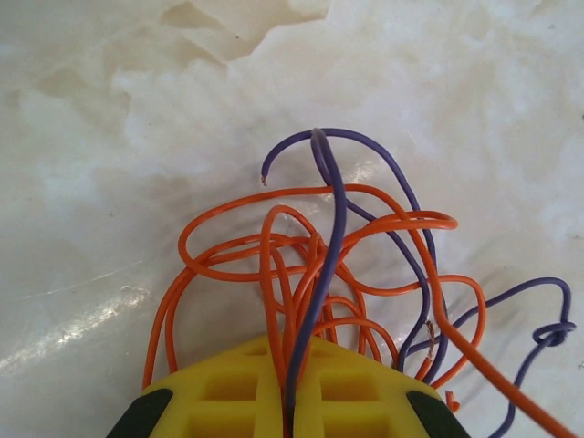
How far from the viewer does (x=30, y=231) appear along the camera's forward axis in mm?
85

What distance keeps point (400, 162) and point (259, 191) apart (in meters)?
0.044

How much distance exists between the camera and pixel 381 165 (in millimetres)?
107

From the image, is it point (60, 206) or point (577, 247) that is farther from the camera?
point (577, 247)

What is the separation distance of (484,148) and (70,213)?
4.85 inches

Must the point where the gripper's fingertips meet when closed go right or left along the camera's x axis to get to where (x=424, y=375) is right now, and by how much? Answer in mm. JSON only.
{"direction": "right", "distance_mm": 40}

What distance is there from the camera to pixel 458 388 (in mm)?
108

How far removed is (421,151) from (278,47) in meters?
0.053

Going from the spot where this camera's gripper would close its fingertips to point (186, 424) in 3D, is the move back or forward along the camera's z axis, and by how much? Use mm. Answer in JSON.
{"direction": "back", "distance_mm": 36}

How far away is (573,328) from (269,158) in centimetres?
11.4

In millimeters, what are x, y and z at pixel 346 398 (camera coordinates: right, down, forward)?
(12, 36, 74)

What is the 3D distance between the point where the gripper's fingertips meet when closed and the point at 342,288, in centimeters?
2.3

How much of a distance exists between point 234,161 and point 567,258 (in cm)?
11.6

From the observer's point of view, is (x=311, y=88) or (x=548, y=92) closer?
(x=311, y=88)

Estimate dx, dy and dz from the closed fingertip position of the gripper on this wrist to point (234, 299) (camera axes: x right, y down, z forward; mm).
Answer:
(-14, -14, 1)

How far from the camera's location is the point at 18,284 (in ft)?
0.273

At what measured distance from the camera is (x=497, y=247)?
0.115 metres

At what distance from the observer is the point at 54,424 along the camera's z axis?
83 millimetres

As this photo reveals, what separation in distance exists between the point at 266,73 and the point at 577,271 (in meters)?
0.122

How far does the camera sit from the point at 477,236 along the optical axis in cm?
11.3

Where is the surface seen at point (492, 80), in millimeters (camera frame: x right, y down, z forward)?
(69, -47, 119)

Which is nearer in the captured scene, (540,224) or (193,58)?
(193,58)

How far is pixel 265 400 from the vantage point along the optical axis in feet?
0.203

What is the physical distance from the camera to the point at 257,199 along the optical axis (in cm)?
9.7

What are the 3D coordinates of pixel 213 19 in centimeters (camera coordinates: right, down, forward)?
(-2.0, -5.6, 9.9)
